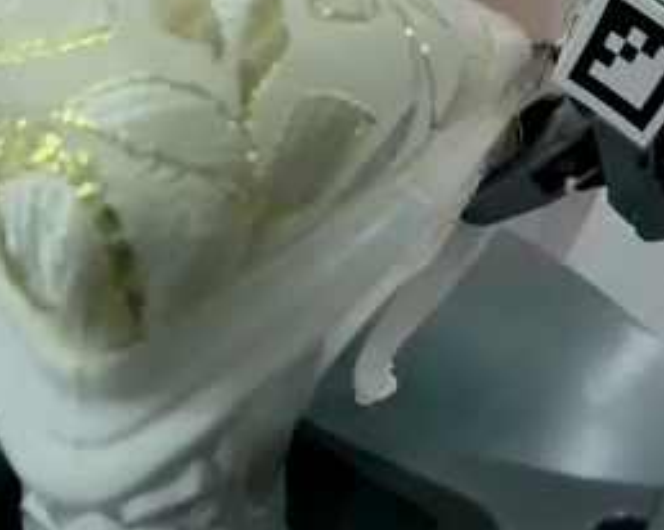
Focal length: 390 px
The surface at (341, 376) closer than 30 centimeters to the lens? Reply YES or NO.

NO.

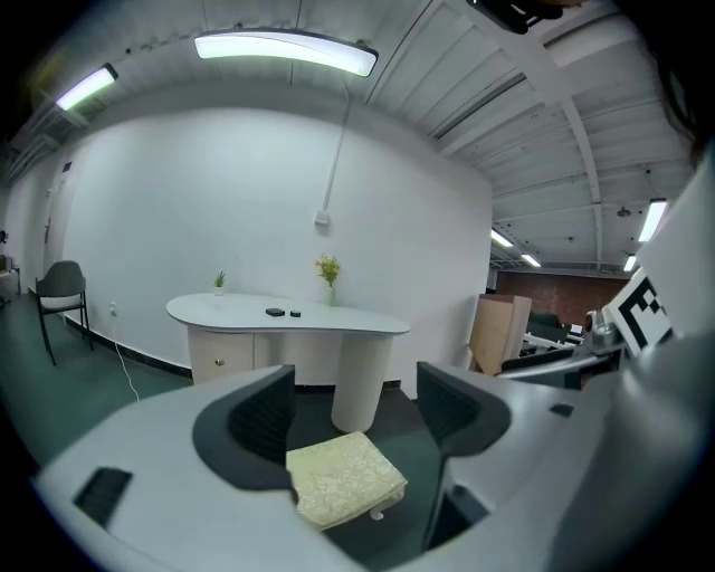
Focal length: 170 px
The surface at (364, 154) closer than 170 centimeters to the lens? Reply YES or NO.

YES.

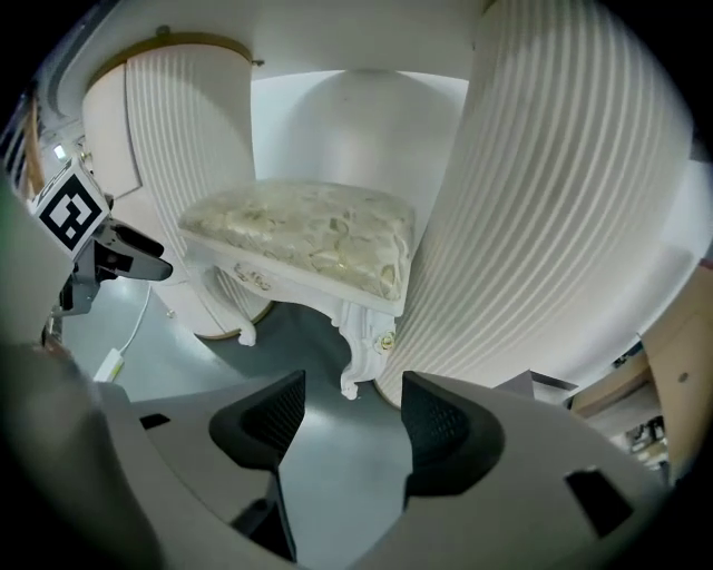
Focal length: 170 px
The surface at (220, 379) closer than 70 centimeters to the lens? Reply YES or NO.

YES.

